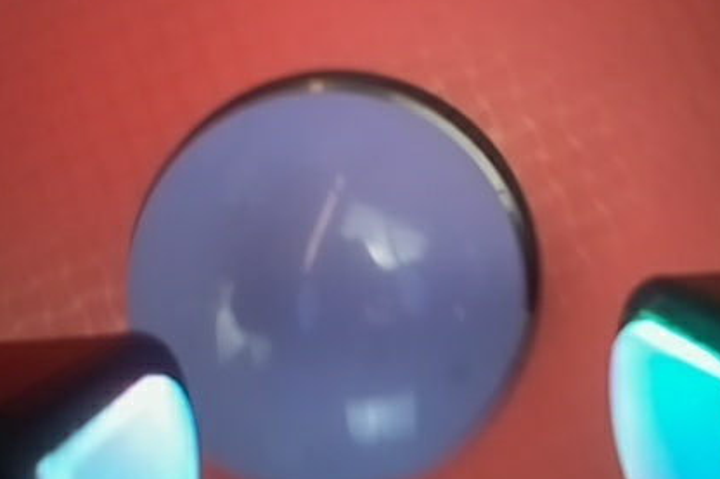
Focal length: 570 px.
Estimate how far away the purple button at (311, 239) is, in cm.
9.7
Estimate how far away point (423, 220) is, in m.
0.097
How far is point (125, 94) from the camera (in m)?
0.129
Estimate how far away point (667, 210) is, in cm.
13.1
